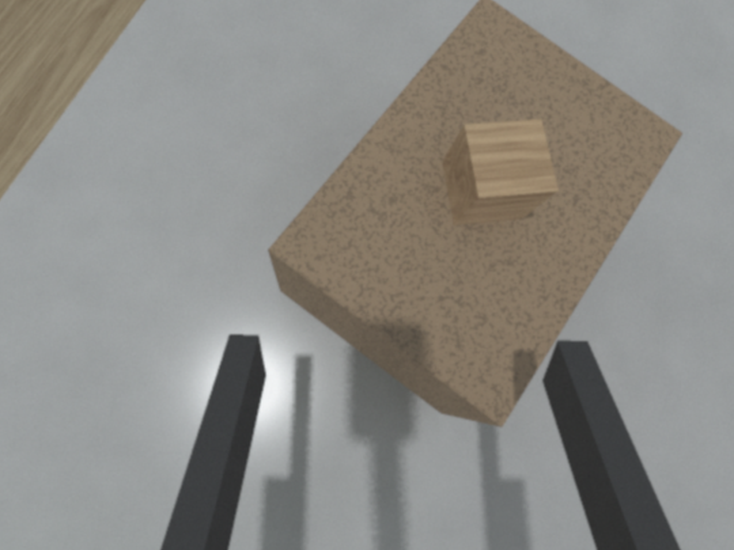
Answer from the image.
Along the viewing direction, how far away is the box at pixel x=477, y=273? 18.5 centimeters
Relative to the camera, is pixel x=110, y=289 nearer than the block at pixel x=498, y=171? Nope
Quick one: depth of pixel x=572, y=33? 31.8 centimeters
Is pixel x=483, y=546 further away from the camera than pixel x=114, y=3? Nope
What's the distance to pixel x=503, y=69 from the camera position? 20.6 centimeters
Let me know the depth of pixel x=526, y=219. 19.2 centimeters
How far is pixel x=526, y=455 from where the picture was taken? 25.5 centimeters
